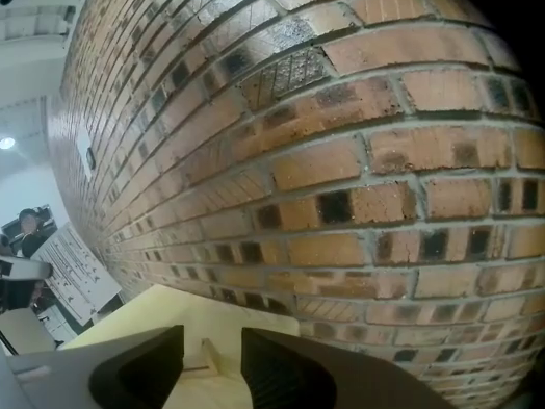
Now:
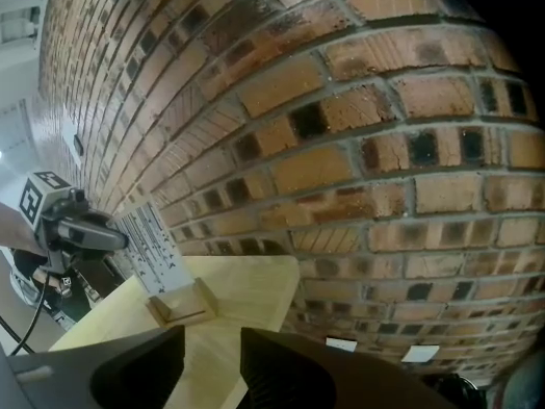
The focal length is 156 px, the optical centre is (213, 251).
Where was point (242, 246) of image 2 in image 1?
[247, 298]
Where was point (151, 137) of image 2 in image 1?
[169, 178]
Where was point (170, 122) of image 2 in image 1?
[192, 169]
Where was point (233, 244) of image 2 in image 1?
[238, 294]
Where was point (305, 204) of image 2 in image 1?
[314, 278]
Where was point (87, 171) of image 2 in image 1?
[97, 185]
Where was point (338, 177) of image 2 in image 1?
[350, 261]
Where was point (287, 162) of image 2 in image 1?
[305, 240]
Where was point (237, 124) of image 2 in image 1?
[263, 193]
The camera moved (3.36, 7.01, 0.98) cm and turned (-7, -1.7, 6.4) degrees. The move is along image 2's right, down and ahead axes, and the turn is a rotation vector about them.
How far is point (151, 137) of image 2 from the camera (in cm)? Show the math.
In image 1: (169, 178)
Lens distortion: too large to triangulate
Estimated depth ≈ 30.8 cm
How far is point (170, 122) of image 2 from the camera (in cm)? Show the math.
In image 1: (192, 169)
Lens distortion: too large to triangulate
Estimated depth ≈ 25.8 cm
